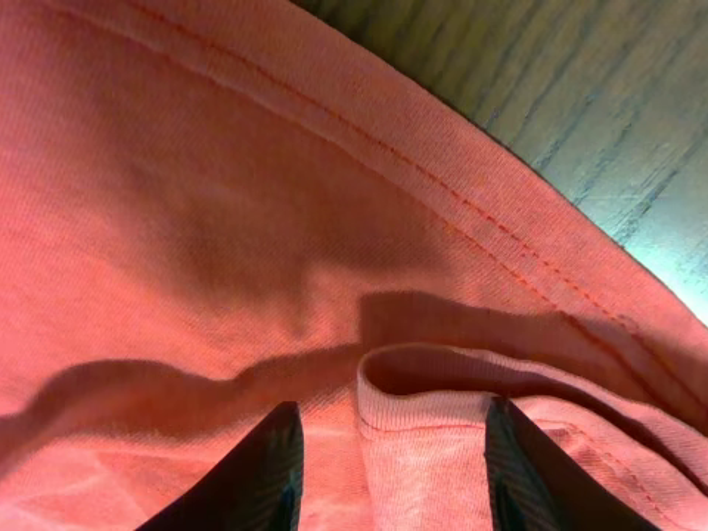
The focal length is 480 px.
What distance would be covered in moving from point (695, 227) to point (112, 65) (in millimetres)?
119

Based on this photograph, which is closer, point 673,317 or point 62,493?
point 673,317

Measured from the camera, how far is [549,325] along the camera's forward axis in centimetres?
10.0

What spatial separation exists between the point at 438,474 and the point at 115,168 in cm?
10.2

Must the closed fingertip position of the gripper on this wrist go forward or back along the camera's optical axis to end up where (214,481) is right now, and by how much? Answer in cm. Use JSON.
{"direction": "back", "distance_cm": 2.7}

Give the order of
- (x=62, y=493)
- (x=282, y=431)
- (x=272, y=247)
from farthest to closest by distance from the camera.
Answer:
1. (x=62, y=493)
2. (x=272, y=247)
3. (x=282, y=431)

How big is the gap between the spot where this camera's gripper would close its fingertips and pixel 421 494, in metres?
0.038

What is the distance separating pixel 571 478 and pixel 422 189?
5.6cm

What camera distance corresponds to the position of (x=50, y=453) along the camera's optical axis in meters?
0.132

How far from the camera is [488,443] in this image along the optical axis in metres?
0.086

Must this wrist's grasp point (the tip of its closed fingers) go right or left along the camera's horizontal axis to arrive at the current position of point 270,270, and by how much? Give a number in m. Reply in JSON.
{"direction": "left", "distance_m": 0.026}

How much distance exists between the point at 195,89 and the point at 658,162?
3.55 inches

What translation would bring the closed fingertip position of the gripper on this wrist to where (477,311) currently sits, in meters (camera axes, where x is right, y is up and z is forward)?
(0.020, 0.024, 0.007)

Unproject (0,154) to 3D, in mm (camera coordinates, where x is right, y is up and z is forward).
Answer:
(-73, 23, 105)

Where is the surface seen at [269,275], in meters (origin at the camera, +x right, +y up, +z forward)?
(-0.019, -0.002, 0.109)

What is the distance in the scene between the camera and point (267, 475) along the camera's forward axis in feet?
0.248

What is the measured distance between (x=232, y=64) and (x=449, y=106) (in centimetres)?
4.1

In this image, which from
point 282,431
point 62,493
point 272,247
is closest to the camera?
point 282,431

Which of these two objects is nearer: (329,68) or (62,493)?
(329,68)

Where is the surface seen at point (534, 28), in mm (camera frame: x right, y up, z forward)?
(32, 42, 82)

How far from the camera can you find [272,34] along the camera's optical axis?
8.5 centimetres

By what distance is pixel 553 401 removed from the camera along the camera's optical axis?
0.328 feet

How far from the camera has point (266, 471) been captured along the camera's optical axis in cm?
7.5

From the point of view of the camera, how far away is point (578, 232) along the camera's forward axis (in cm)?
9.3

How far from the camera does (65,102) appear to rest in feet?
0.319

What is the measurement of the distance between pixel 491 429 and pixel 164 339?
0.082 metres

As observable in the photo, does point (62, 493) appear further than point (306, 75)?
Yes
